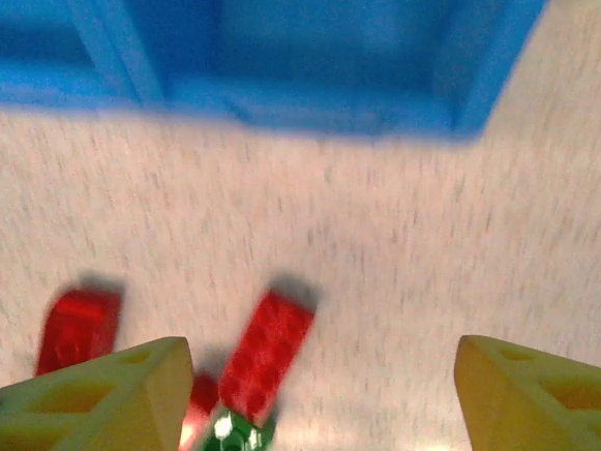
**In this image, is the red brick located at (266, 355) less than 3in from the tips of the fingers?**
no

